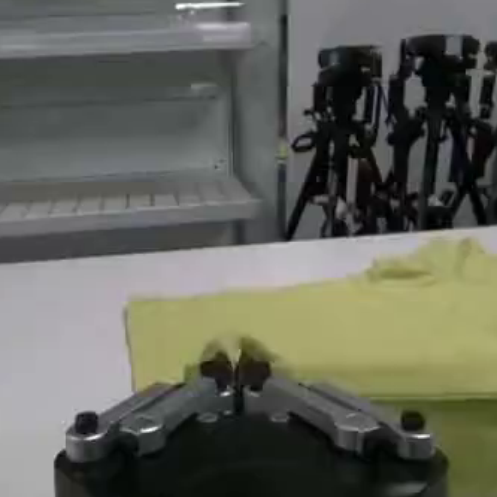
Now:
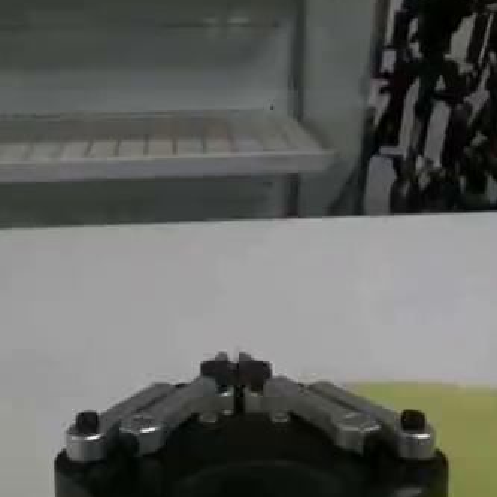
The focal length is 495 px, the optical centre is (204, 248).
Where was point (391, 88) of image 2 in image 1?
[316, 145]
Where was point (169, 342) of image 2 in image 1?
[92, 331]
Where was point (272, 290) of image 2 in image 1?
[173, 297]
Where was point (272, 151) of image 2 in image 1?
[209, 202]
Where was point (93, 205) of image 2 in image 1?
[60, 258]
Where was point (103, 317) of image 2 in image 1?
[47, 319]
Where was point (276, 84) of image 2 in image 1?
[218, 146]
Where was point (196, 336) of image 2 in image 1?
[112, 327]
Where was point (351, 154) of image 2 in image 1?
[273, 202]
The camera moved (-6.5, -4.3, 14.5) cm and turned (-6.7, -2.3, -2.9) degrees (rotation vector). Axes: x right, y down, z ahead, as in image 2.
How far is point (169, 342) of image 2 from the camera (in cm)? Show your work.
Match in image 1: (92, 331)
Lens distortion: small
Corrected for the turn = (92, 331) rotated by (6.7, 2.3, 2.9) degrees = (111, 267)
Parallax in y = 267 − 342 = -75 px
Pixels from centre = 267 − 248 = 19 px
Depth = (focal length × move down − pixels from centre × move ahead) ÷ parallax = (495 × (-4.3) − 19 × 14.5) ÷ (-75) = (-2128.5 − 275.5) ÷ (-75) = -2404 ÷ (-75) = 32.1 cm
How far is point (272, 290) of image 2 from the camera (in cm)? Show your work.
Match in image 1: (173, 297)
Lens distortion: small
Corrected for the turn = (173, 297) rotated by (6.7, 2.3, 2.9) degrees = (192, 238)
Parallax in x = 192 − 272 = -80 px
Pixels from centre = 192 − 204 = -12 px
Depth = (focal length × move right − pixels from centre × move ahead) ÷ parallax = (495 × (-6.5) − (-12) × 14.5) ÷ (-80) = (-3217.5 − (-174)) ÷ (-80) = -3043.5 ÷ (-80) = 38.0 cm
